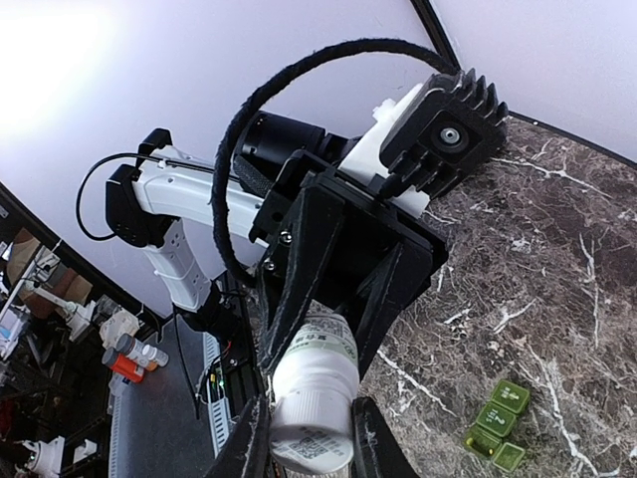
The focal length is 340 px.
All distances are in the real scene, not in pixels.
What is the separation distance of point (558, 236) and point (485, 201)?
15.0cm

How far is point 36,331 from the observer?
8.780 ft

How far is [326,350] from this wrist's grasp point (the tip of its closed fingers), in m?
0.022

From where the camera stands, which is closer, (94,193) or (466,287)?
(466,287)

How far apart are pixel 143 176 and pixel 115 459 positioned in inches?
27.84

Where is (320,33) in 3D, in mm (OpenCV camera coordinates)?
(25, -433, 628)

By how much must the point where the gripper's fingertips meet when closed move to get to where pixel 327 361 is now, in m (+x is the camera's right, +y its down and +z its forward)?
(0.006, -0.014, 0.008)

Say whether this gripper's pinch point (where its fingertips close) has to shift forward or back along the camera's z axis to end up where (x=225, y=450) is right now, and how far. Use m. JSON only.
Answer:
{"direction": "back", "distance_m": 0.029}

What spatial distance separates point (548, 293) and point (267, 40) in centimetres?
66.3

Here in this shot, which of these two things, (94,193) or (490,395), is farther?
(94,193)

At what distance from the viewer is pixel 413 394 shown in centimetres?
39.0

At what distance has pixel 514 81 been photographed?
56.5cm

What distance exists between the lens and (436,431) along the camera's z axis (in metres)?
0.340

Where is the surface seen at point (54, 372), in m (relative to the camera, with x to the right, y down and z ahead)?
(-2.596, 1.355, 2.621)

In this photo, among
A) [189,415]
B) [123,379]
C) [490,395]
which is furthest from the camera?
[123,379]

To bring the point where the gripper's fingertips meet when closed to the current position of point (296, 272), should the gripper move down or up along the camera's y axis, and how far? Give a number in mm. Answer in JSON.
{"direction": "up", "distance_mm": 39}

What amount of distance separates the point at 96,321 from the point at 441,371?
127.6 centimetres

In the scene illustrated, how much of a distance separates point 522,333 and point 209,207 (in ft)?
1.272

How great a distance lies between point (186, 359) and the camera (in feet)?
2.289

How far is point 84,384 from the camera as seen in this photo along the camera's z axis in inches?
103.16

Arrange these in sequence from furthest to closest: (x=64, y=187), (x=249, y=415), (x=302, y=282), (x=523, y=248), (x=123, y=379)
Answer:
1. (x=123, y=379)
2. (x=64, y=187)
3. (x=523, y=248)
4. (x=302, y=282)
5. (x=249, y=415)

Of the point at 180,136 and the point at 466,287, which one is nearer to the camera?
the point at 466,287

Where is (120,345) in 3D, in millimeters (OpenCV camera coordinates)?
(-442, 247, 693)

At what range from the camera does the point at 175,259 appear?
453 mm

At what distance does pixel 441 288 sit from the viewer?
0.471 m

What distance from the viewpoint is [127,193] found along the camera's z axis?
31.5cm

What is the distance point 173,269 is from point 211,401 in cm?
28.3
